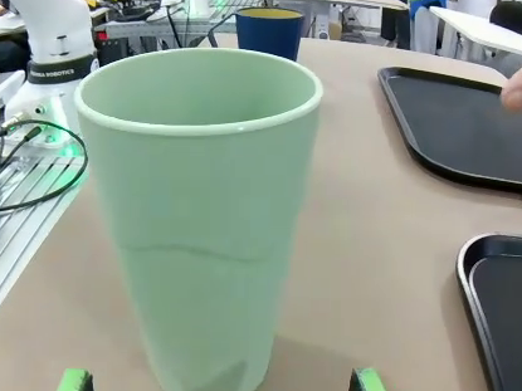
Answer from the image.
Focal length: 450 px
Side to side, the width of the green tumbler is about 7.1 cm.
In camera coordinates, the blue mug has a depth of 44.9 cm.
Along the camera's viewing axis, the green tumbler is 11.9 cm out.
Taking its longest dimension, the green tumbler measures about 14.1 cm.
